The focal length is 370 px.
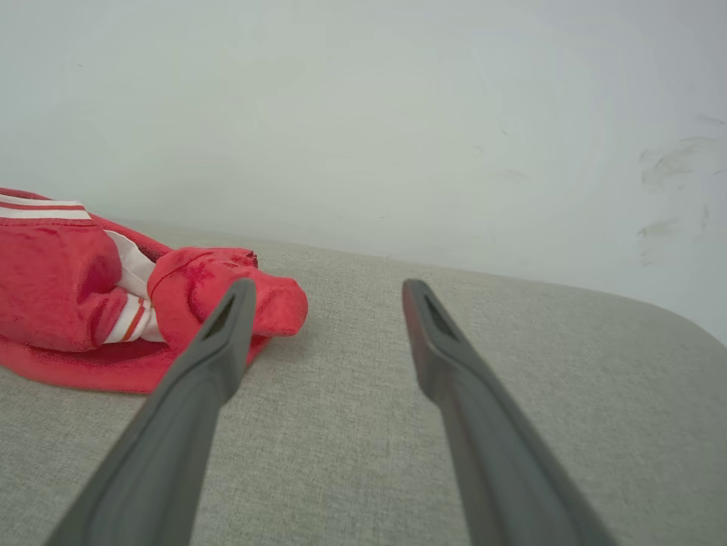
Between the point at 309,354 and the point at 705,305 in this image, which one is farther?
the point at 705,305

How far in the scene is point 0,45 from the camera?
49.6 centimetres

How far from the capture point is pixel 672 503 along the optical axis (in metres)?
0.211

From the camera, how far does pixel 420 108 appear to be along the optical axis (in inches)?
19.30

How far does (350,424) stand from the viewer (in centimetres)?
21.5

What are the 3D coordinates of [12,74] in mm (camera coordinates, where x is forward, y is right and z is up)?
(516, -569, 324)

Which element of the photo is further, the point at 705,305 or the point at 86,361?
the point at 705,305

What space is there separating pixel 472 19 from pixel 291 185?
314mm

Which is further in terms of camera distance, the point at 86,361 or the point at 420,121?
the point at 420,121

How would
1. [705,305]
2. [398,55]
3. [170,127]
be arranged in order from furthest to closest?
[705,305] > [170,127] > [398,55]

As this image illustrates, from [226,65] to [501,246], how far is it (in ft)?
1.550

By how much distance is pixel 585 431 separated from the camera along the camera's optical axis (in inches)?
9.55

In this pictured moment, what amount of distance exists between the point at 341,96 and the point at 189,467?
508 mm

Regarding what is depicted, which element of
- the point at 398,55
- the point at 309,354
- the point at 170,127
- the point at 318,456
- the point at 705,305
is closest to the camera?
the point at 318,456

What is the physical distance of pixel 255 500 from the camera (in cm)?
17.3

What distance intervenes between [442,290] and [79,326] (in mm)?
293

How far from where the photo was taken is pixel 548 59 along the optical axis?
0.450 meters

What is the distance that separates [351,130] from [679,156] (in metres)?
0.416

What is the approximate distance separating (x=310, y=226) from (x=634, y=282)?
1.625 feet

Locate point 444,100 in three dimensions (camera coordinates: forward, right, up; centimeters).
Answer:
(48.2, 10.2, 22.2)

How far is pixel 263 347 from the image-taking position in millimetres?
252

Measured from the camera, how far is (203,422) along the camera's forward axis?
0.224ft

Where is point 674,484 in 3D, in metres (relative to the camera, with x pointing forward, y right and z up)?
(0.221, 0.178, -0.121)
